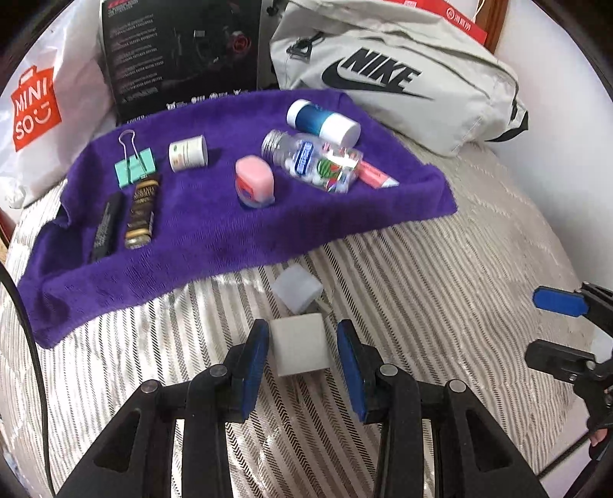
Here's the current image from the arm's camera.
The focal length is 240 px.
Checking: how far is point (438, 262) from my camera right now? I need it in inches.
Roughly 6.7 in
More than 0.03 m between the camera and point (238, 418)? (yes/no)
Yes
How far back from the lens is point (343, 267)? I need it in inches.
Roughly 6.2 in
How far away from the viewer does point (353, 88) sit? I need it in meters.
Roughly 0.233 m
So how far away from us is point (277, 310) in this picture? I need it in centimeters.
Roughly 13.9 cm
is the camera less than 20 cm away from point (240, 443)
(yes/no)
Yes
